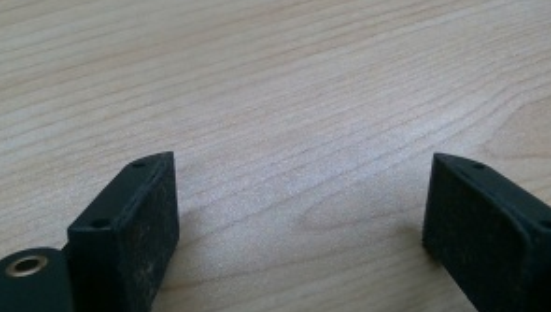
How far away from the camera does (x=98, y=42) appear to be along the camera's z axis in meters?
0.155

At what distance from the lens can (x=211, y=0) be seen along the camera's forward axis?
0.530 feet

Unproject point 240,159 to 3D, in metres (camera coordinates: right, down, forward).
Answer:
(-0.012, 0.001, 0.138)

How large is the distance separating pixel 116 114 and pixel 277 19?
0.071 meters

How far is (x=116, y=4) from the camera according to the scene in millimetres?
163

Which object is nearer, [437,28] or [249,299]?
[249,299]

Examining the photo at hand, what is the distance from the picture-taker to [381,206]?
134 millimetres

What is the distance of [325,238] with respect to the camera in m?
0.129

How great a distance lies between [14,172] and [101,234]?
8.6 centimetres

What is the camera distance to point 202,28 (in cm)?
15.7

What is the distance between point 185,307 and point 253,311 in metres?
0.024

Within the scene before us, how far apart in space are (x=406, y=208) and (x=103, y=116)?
0.349ft

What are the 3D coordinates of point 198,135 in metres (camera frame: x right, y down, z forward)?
(-0.027, -0.007, 0.140)

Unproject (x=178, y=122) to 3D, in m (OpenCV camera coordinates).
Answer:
(-0.034, -0.012, 0.141)

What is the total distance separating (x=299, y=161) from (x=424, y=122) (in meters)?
0.047

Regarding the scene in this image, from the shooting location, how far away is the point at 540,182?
0.139 m

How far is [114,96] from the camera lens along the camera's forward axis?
0.142 metres

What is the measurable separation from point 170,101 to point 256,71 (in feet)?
0.110

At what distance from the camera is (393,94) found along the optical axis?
5.85 inches
